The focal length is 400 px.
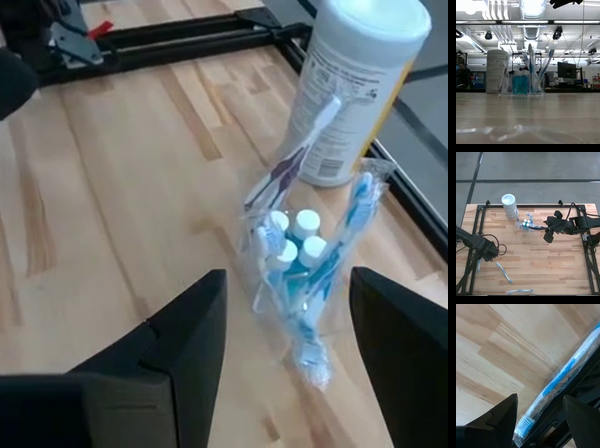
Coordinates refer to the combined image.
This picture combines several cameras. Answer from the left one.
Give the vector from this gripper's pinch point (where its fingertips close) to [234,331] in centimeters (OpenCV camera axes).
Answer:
(-0.9, 9.0, 29.8)

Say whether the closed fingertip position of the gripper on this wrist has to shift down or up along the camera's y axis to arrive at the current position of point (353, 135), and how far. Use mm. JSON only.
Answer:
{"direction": "up", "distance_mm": 116}

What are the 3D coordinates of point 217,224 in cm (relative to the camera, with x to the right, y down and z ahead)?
(-0.7, 0.0, 47.3)

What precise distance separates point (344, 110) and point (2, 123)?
1.386 feet

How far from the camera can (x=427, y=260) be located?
46.5 centimetres

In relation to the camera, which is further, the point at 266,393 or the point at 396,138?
the point at 396,138

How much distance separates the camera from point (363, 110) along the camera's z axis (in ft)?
1.322

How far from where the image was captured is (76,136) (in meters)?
0.531

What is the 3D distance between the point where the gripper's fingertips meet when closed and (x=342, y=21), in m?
0.326

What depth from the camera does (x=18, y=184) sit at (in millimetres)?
484

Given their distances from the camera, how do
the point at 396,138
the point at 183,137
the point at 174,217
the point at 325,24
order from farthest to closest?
the point at 396,138
the point at 183,137
the point at 174,217
the point at 325,24

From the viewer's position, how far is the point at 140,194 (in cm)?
48.8

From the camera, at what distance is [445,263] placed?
464mm

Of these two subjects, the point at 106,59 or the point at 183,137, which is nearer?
the point at 183,137

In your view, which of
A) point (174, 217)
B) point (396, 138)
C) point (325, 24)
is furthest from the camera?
point (396, 138)

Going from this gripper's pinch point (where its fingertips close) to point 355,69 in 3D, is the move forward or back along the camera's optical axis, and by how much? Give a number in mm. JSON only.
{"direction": "forward", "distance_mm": 261}

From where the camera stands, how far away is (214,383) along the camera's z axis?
8.9 centimetres

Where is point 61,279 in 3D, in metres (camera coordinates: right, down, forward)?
(-0.163, 0.056, 0.425)

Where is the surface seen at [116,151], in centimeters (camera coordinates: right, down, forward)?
(-13.4, -9.2, 52.1)

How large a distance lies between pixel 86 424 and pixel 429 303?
2.79 inches

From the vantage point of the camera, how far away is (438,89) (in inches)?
79.60

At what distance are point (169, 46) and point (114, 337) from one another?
0.442 metres

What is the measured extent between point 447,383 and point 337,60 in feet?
1.199

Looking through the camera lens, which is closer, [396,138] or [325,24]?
[325,24]

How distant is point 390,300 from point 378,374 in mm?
20

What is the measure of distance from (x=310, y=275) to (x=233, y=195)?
17.6cm

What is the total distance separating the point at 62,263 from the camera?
43.4 centimetres
